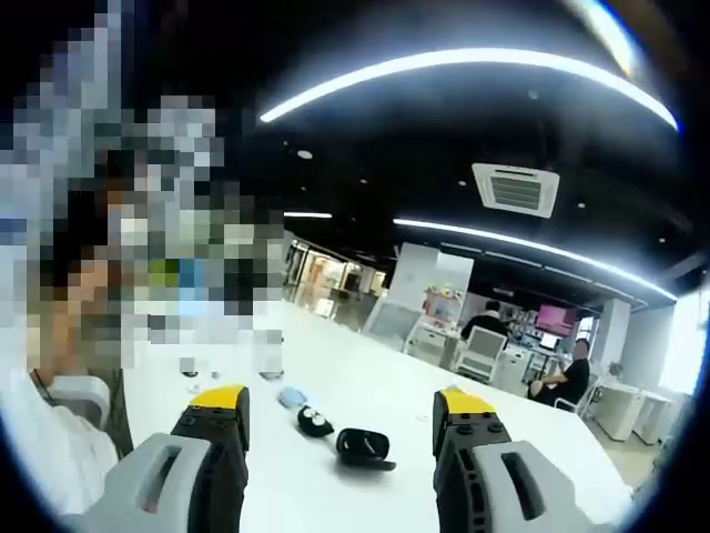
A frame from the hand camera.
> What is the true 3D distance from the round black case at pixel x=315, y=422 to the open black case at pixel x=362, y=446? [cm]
Looks like 9.0 cm.
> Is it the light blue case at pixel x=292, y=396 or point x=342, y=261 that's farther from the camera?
point x=342, y=261
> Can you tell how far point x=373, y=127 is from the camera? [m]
I'd estimate 2.047 m.
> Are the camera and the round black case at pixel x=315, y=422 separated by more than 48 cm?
No.
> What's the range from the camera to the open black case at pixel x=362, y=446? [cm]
That's 31.2 cm.
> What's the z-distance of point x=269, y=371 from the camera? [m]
Close to 0.512 m.
